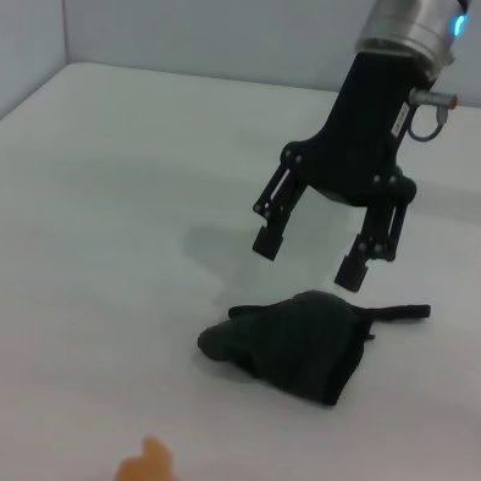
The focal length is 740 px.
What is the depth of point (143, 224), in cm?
66.7
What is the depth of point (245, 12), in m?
0.917
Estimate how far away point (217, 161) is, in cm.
77.7
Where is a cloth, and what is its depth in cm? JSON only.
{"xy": [300, 343], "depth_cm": 49.5}
